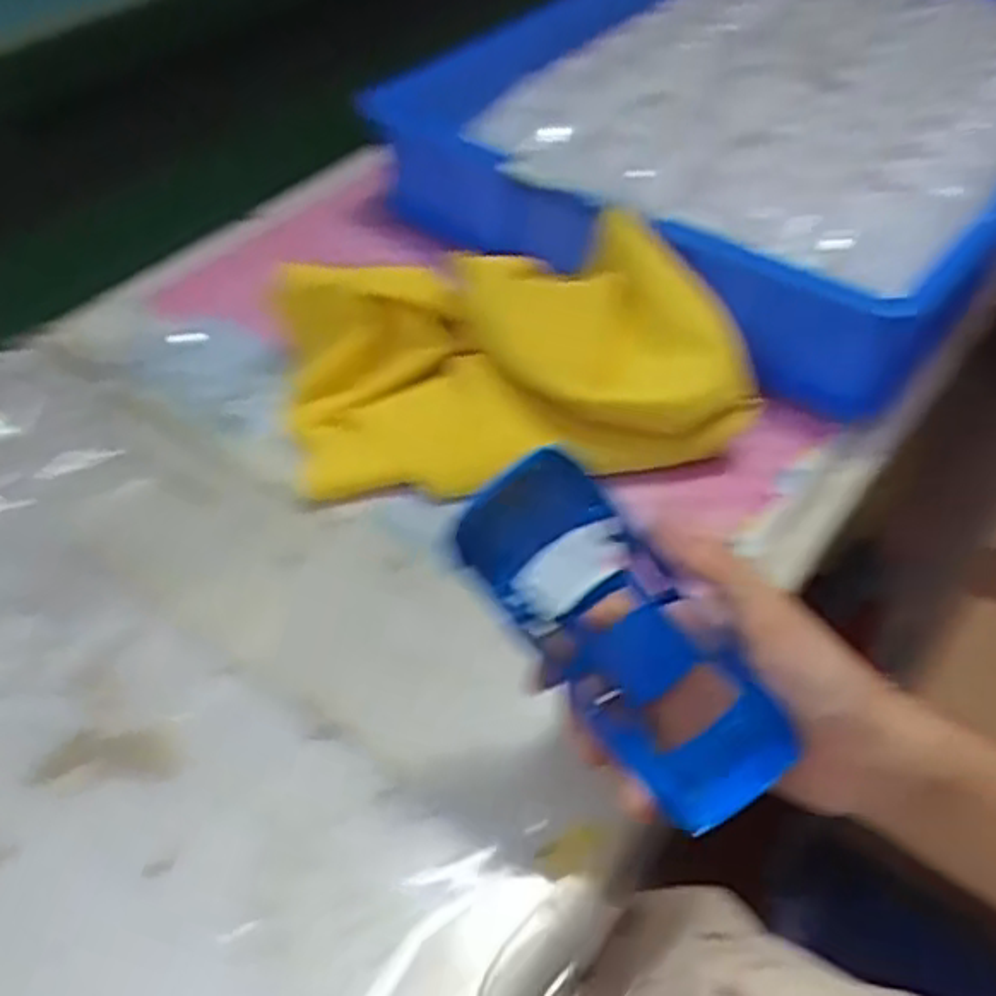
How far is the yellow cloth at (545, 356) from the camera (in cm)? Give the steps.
Edge pixels: (288, 410), (745, 344)
Actual span ~ 23.1 cm
Span in pixels = sqrt((745 - 288)**2 + (410 - 344)**2) = 462 px
Focal length ~ 960 px
Depth = focal length * actual span / span in pixels = 960 * 23.1 / 462 = 48.0 cm
